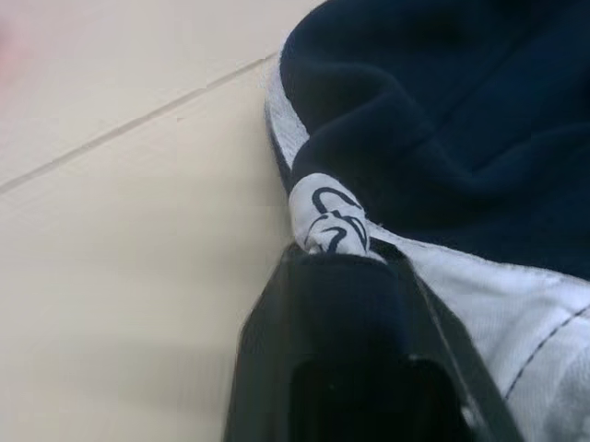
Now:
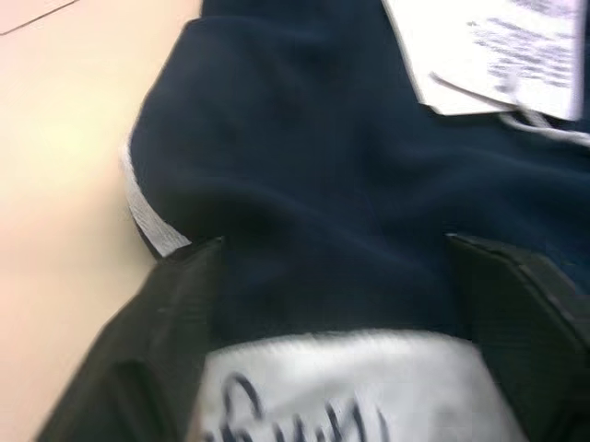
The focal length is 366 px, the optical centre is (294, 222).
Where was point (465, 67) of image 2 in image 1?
out of view
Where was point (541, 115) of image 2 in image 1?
out of view
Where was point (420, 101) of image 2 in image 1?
out of view
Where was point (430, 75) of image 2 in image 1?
out of view
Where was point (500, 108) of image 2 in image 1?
out of view
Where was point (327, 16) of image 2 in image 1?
out of view
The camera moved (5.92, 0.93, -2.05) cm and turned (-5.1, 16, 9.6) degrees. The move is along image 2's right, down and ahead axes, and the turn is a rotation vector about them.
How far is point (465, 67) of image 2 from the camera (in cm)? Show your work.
Same point in image 1: out of view, so can't triangulate
Estimated depth ≈ 13.9 cm
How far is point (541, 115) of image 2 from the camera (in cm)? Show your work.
Same point in image 1: out of view, so can't triangulate
Estimated depth ≈ 13.3 cm
